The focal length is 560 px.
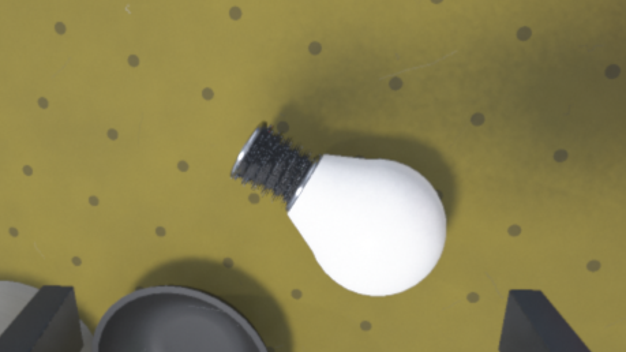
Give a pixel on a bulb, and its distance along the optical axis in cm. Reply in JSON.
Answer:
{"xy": [351, 212], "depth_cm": 18.8}

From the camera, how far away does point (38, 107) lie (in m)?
0.244

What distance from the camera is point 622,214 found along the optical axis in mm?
220

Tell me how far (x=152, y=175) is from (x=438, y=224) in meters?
0.126

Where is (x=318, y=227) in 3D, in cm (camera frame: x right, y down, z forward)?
(0.2, 1.8, 19.4)

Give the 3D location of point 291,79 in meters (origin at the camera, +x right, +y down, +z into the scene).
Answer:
(-0.009, -0.038, 0.224)

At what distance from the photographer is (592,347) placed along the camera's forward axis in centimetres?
23.7

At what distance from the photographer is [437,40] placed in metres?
0.212

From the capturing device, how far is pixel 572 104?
0.695ft

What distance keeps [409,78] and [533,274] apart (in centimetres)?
9.6

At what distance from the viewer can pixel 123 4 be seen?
226mm

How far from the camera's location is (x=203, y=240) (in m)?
0.250

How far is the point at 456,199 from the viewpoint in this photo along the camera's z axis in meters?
0.228
